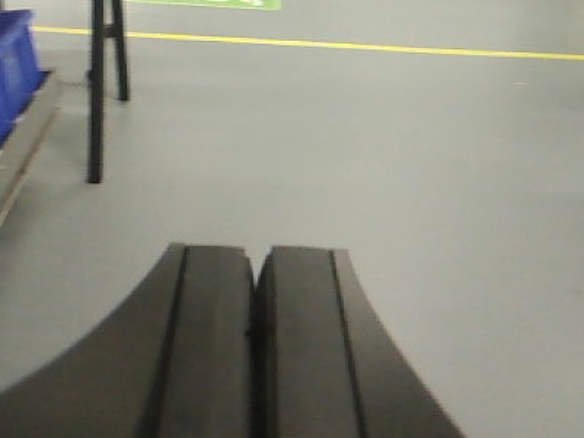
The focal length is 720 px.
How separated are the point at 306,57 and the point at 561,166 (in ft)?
3.631

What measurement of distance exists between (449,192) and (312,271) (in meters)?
1.972

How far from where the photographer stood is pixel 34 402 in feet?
0.261

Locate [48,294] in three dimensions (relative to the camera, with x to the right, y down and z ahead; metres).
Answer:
(-0.518, 0.161, 1.533)

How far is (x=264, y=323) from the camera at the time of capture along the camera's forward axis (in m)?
0.107

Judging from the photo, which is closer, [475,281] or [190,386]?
[190,386]

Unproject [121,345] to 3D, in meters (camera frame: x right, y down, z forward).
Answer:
(-0.022, 0.016, 0.095)

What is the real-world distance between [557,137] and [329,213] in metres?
0.958

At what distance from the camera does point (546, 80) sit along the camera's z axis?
9.376ft

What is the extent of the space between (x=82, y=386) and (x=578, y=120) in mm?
2691

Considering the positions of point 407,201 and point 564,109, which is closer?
point 407,201

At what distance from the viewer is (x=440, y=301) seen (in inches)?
64.54

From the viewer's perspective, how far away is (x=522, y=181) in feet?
7.013

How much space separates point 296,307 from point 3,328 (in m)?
1.464

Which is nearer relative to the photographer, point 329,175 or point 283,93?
point 329,175

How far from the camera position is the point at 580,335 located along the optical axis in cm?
159.2

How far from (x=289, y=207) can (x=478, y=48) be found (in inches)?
63.58

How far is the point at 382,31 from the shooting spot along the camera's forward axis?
324.8cm

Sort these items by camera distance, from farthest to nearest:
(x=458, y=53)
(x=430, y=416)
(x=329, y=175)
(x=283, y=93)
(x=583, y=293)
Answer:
(x=458, y=53)
(x=283, y=93)
(x=329, y=175)
(x=583, y=293)
(x=430, y=416)

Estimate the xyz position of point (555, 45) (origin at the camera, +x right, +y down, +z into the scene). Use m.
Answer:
(1.164, -0.771, 3.232)

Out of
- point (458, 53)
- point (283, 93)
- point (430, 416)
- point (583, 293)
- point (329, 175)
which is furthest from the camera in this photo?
point (458, 53)

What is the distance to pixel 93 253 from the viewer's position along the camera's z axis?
1.667 meters

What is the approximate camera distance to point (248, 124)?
230.8 centimetres
